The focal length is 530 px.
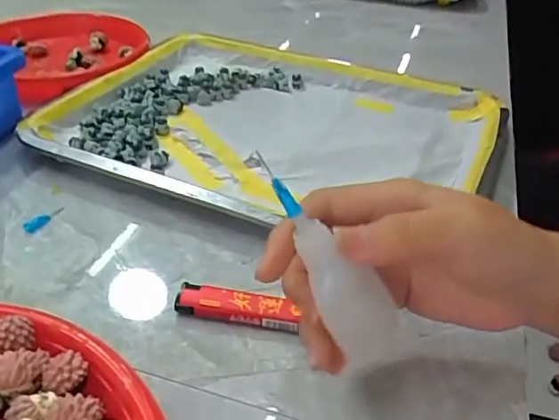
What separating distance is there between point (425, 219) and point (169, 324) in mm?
152

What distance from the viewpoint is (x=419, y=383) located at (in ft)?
0.881

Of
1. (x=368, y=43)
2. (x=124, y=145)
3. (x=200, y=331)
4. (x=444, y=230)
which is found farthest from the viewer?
(x=368, y=43)

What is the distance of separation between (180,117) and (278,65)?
0.425 ft

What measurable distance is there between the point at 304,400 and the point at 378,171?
23.2 cm

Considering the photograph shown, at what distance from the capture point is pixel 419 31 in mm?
695

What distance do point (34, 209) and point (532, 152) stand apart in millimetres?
920

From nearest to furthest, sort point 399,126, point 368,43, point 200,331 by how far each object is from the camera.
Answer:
point 200,331
point 399,126
point 368,43

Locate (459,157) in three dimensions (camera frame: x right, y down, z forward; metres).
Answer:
(0.146, -0.042, 0.433)

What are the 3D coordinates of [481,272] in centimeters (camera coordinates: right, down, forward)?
(8.5, 2.6, 22.5)

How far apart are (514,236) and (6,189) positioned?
337 millimetres

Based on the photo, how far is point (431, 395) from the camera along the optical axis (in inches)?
10.32

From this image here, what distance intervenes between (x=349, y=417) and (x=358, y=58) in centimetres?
54.9

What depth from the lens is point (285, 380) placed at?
0.265 m

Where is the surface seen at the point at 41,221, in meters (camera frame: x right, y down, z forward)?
(-0.157, 0.007, 0.353)

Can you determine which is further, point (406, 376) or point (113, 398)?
point (406, 376)

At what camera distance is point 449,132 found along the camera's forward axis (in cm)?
46.3

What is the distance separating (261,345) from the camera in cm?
28.1

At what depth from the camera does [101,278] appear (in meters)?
0.317

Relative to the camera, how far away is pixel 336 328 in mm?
226

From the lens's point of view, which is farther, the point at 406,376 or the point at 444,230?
the point at 406,376

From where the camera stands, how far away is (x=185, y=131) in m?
0.443

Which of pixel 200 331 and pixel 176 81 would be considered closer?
pixel 200 331
